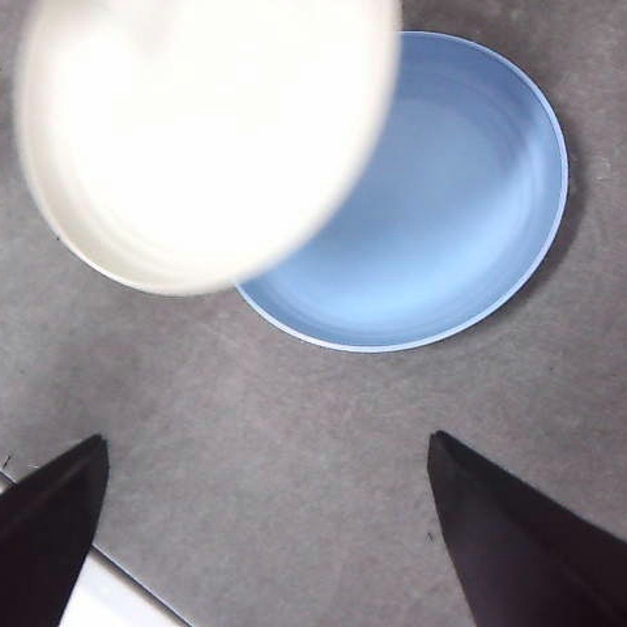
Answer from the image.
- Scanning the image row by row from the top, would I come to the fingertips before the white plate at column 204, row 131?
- no
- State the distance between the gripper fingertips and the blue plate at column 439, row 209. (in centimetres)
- approx. 25.7 centimetres
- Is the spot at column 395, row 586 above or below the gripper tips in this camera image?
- below
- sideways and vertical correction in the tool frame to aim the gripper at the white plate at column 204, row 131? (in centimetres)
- left 3.1 centimetres / up 5.0 centimetres
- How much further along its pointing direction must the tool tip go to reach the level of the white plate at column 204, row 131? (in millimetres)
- approx. 193 millimetres
